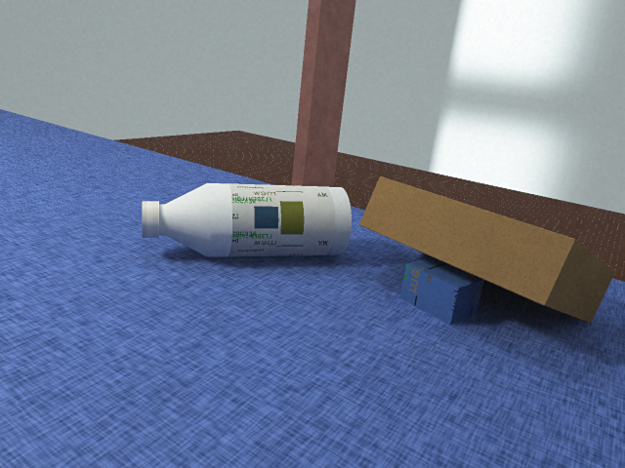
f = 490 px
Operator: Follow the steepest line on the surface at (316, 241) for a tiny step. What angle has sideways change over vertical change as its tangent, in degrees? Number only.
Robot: 15
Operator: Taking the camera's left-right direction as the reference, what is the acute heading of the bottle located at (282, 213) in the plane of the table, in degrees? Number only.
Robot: 16
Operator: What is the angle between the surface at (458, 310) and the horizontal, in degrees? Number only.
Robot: 89
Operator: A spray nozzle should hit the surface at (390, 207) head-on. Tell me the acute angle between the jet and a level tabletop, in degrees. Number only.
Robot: 23
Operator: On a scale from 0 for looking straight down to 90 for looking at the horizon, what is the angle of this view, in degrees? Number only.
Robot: 71
